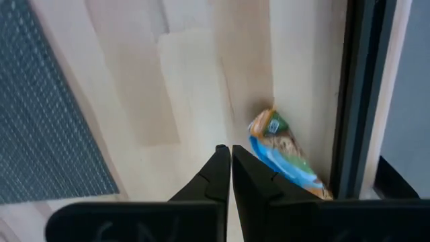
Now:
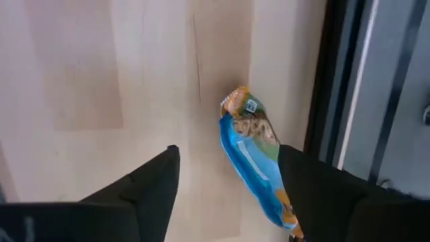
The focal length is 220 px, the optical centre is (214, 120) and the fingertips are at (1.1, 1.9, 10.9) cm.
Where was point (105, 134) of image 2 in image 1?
[169, 147]
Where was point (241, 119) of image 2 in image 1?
[265, 138]
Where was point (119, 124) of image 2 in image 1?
[177, 140]
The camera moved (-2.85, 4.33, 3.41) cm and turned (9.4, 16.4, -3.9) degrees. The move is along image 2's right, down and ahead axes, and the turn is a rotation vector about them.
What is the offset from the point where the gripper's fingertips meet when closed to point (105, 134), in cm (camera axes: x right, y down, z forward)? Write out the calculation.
Same point in image 1: (169, 147)
Lens distortion: small
With the camera's turn undone = (169, 147) rotated by (-9.4, -16.4, 3.9) degrees = (91, 184)
Parallax in y = 184 - 134 = 50 px
Pixels from centre = 184 - 120 = 64 px
Depth = (focal length · move down - pixels from centre · move ahead) / parallax = (220 · 4.33 - 64 · 3.41) / 50 = (952.6 - 218.24) / 50 = 734.36 / 50 = 14.7 cm
Right of the camera = (x - centre x) · depth / focal length = (105 - 214) · 14.7 / 220 = -7.3 cm
Down from the camera = (y - centre y) · depth / focal length = (134 - 120) · 14.7 / 220 = 0.9 cm
From the fingertips = (right, down, depth) - fingertips = (-7.3, 0.9, 14.7) - (1.1, 1.9, 10.9) = (-8.4, -1.0, 3.8) cm
Is that point where the fingertips would close? no
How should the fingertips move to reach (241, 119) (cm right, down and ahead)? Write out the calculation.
Same point in image 1: (265, 138)
Lens distortion: small
With the camera's turn undone = (265, 138) rotated by (-9.4, -16.4, 3.9) degrees = (199, 176)
Parallax in y = 176 - 119 = 57 px
Pixels from centre = 176 - 120 = 56 px
Depth = (focal length · move down - pixels from centre · move ahead) / parallax = (220 · 4.33 - 56 · 3.41) / 57 = (952.6 - 190.96) / 57 = 761.64 / 57 = 13.4 cm
Right of the camera = (x - centre x) · depth / focal length = (241 - 214) · 13.4 / 220 = 1.6 cm
Down from the camera = (y - centre y) · depth / focal length = (119 - 120) · 13.4 / 220 = -0.1 cm
From the fingertips = (right, down, depth) - fingertips = (1.6, -0.1, 13.4) - (1.1, 1.9, 10.9) = (0.5, -2.0, 2.5) cm
Is that point where the fingertips would close? no
